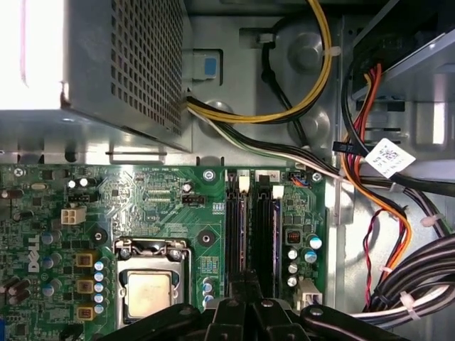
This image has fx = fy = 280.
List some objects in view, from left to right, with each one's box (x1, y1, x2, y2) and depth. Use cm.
1. green motherboard: [0, 165, 326, 341], 18.7 cm
2. orange cable: [354, 63, 382, 180], 14.7 cm
3. black cable bundle: [361, 276, 455, 329], 12.7 cm
4. black cable bundle: [368, 235, 455, 311], 12.7 cm

